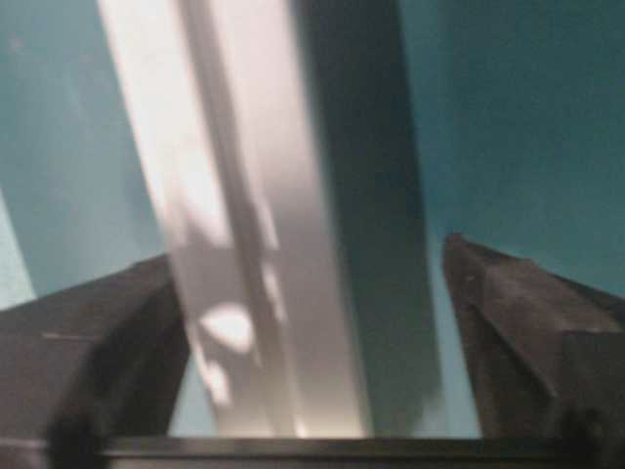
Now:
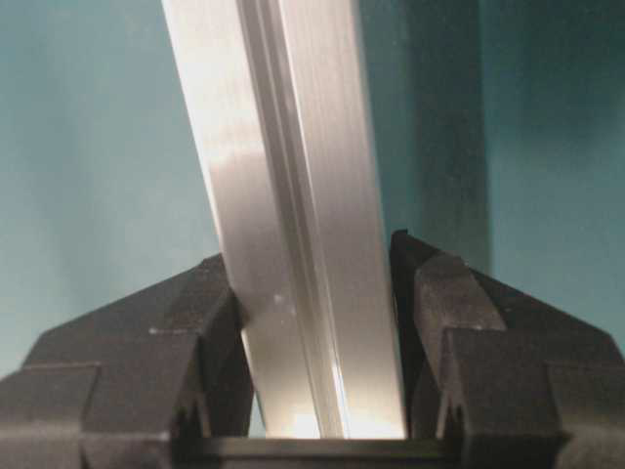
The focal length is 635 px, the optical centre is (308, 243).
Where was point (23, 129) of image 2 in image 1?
out of view
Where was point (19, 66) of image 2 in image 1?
out of view
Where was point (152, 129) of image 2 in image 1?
out of view
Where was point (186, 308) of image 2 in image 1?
on the gripper
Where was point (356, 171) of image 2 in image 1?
moved
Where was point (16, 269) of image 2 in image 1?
out of view
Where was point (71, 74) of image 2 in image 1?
out of view
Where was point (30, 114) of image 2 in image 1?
out of view
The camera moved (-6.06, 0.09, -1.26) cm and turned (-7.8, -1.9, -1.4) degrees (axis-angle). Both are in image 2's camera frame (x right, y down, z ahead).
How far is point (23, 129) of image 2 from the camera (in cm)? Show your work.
Same point in image 1: out of view, so can't triangulate
Depth by eye ≈ 18.5 cm
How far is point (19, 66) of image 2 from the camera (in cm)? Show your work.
Same point in image 1: out of view, so can't triangulate
Depth by eye ≈ 17.8 cm
